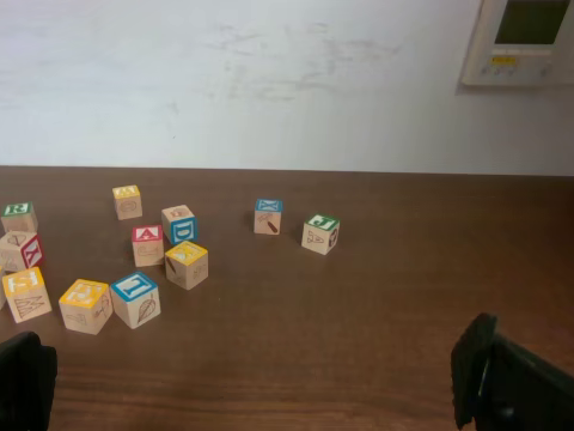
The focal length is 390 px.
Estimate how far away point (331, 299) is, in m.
0.37
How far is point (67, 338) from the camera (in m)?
0.32
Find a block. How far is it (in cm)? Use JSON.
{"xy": [85, 301], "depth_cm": 31.4}
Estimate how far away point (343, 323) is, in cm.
33.8
